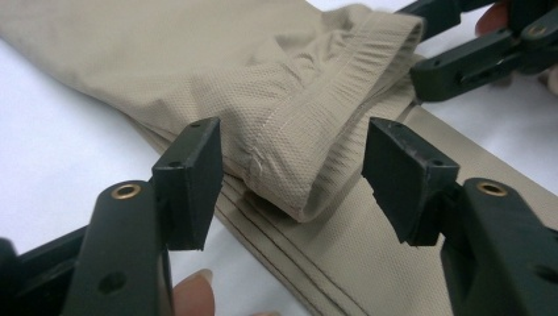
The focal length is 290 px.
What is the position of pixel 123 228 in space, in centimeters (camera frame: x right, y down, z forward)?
(-3.1, 1.4, 5.7)

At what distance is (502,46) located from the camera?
0.12 meters

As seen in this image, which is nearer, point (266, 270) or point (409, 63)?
point (266, 270)

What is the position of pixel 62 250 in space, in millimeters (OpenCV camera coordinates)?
(-45, 19, 58)

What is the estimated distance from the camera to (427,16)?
17.0 cm

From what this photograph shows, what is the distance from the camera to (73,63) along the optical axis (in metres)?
0.16

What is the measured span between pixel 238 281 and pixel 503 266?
85 millimetres

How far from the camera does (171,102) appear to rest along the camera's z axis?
11.4cm

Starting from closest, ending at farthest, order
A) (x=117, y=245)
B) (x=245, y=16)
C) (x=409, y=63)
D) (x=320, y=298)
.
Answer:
(x=117, y=245), (x=320, y=298), (x=409, y=63), (x=245, y=16)

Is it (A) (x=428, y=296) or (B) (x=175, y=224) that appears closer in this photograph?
(B) (x=175, y=224)

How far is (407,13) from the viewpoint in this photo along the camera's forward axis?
0.17 meters

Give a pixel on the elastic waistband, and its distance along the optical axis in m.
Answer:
[367, 59], 0.129 m

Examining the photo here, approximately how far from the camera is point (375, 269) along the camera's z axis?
0.11m

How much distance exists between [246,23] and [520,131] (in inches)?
6.92

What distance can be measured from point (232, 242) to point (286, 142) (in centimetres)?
4.9

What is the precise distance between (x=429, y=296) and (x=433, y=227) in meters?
0.05

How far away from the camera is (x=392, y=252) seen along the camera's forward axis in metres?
0.12

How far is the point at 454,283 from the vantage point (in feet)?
0.21
